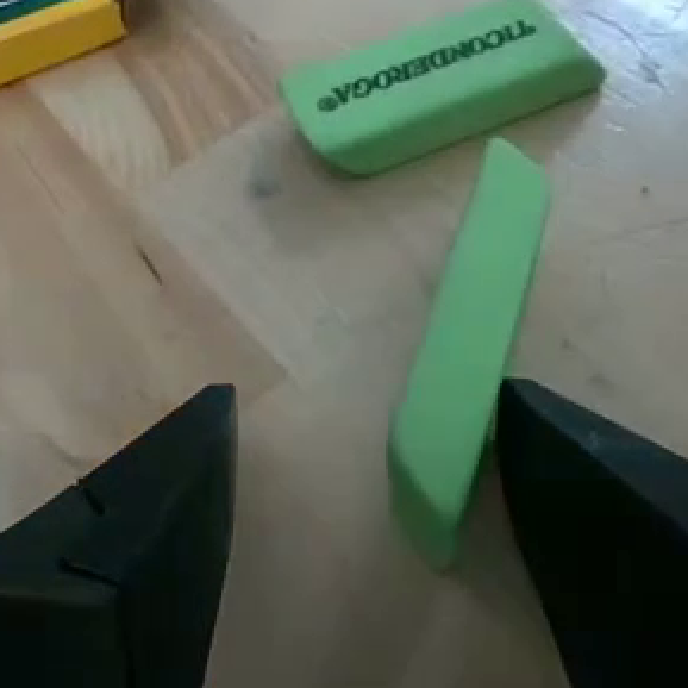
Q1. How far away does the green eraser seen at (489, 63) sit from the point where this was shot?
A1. 13.5 cm

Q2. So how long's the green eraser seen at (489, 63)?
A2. 5.0 cm

